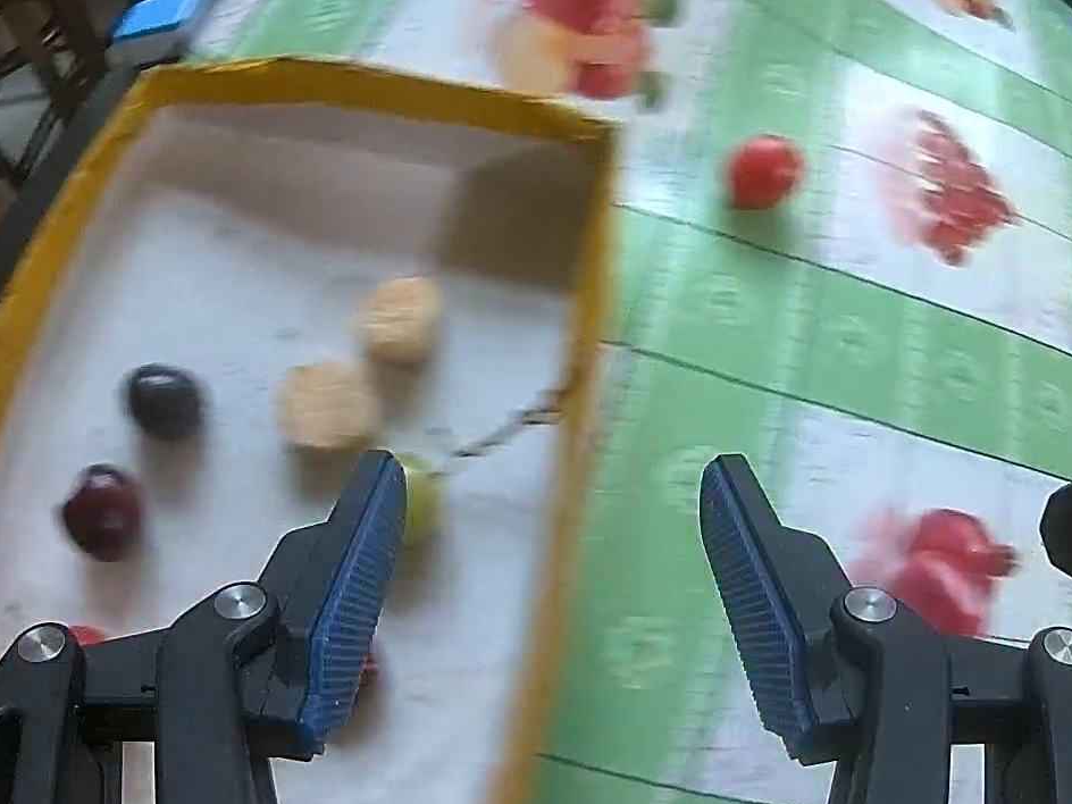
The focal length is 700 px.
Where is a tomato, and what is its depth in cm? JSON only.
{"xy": [764, 172], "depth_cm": 25.3}
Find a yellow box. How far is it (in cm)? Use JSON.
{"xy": [378, 84], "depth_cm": 22.4}
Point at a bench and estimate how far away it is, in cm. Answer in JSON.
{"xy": [787, 379], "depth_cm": 23.6}
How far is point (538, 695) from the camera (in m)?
0.144
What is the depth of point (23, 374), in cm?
18.9
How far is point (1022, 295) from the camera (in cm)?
25.8
